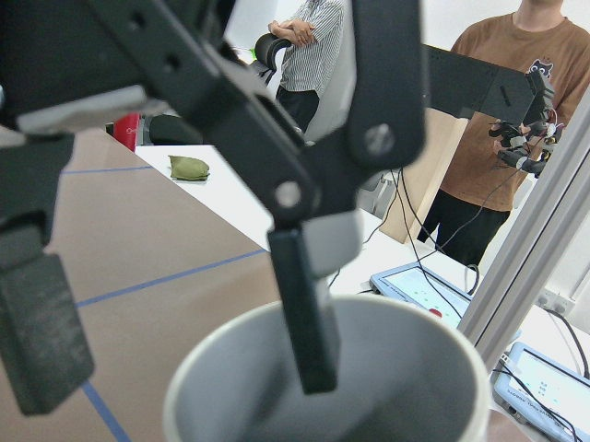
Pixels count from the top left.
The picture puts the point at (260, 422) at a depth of 15.0 centimetres.
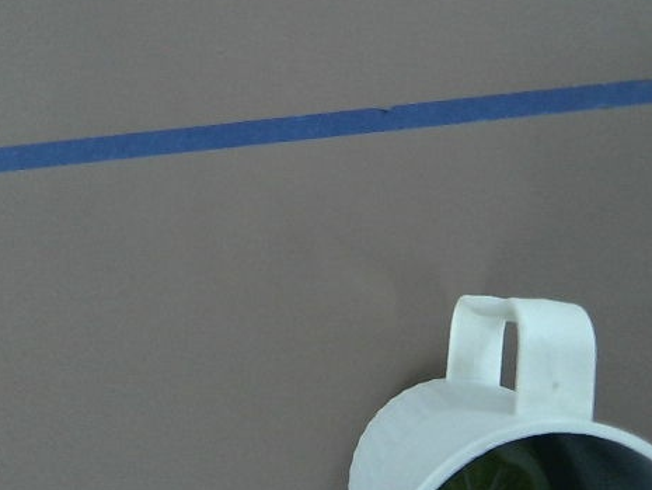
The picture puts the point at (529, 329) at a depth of 17.5 centimetres.
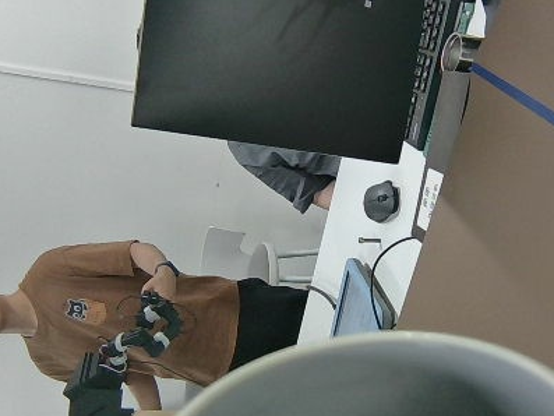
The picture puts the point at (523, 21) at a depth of 59.4 centimetres.
